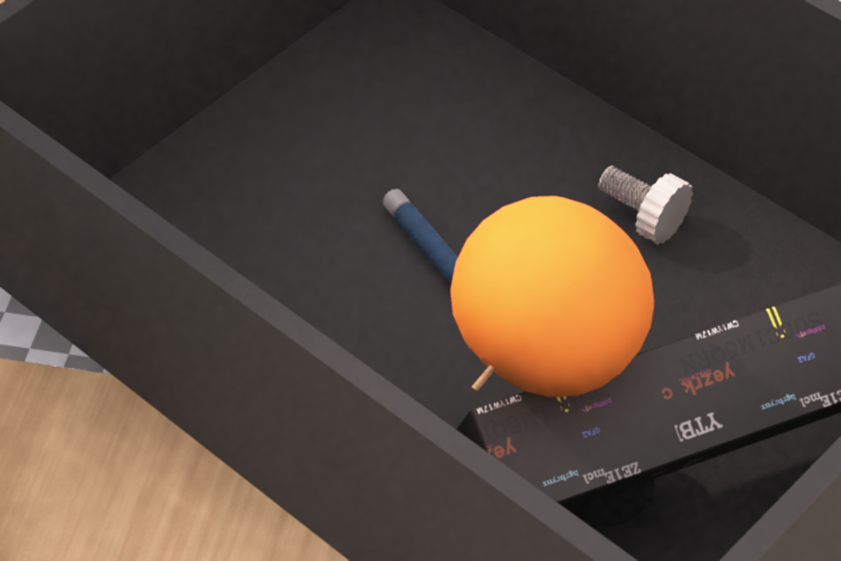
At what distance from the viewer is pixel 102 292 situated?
2.712 feet

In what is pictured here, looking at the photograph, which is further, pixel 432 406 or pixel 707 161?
pixel 707 161

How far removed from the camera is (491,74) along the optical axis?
97.6cm

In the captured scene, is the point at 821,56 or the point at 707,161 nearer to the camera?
the point at 821,56

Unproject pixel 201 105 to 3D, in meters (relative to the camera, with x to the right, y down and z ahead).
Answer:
(-0.099, -0.079, 0.965)

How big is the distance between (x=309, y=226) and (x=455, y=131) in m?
0.084

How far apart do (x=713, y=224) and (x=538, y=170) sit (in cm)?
8.1

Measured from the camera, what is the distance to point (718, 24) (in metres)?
0.874

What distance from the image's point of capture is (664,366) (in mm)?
775

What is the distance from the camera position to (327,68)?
982 millimetres

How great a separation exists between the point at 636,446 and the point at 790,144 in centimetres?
18.5

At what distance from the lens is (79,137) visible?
0.911 metres

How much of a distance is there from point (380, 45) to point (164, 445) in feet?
0.787

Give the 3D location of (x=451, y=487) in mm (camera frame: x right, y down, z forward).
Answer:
(10, 69, 709)

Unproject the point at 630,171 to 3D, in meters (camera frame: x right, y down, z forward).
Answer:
(0.092, -0.048, 0.934)

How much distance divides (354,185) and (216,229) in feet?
0.208

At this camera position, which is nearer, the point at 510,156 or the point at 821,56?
the point at 821,56

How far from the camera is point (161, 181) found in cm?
94.0

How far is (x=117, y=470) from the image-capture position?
843 millimetres

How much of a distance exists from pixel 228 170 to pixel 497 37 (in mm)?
145

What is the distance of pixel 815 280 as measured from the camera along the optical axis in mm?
890
